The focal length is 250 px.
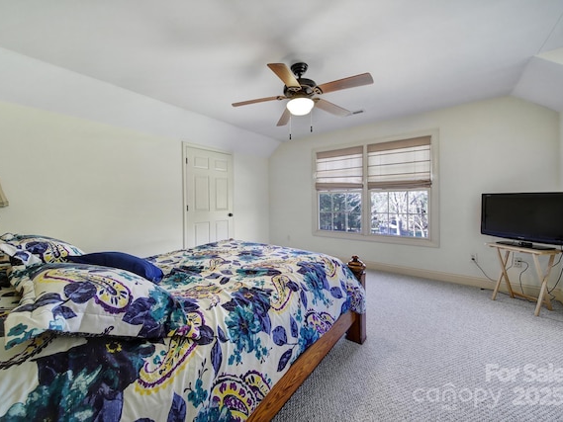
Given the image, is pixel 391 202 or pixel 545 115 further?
pixel 391 202

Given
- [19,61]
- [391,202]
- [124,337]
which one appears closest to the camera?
[124,337]

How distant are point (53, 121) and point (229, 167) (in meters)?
2.47

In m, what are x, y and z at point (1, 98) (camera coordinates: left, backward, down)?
(2.63, -2.21, -1.06)

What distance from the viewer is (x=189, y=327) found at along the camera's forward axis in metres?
0.97

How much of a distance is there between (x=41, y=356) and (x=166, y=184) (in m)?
3.15

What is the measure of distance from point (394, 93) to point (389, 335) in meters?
2.65

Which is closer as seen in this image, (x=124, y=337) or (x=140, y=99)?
(x=124, y=337)

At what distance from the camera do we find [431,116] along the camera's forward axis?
12.0ft

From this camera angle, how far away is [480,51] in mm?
2227

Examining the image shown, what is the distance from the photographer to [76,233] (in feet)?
8.86

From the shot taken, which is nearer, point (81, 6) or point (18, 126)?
point (81, 6)

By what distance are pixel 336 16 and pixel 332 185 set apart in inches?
120

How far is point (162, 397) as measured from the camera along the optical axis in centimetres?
81

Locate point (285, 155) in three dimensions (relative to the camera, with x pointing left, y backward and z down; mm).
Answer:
(-67, -5188, -1158)

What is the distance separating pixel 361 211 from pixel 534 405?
3.05 metres

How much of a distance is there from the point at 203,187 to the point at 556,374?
4.22 metres

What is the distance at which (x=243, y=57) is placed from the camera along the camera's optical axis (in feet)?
7.21

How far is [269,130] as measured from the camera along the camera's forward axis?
441 centimetres

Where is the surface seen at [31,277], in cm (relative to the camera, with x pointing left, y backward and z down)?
(103, -97, 27)

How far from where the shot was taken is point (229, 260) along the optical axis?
2.06 metres

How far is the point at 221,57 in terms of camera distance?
7.19 feet

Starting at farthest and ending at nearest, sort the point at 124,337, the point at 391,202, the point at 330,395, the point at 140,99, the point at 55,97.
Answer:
the point at 391,202 → the point at 140,99 → the point at 55,97 → the point at 330,395 → the point at 124,337
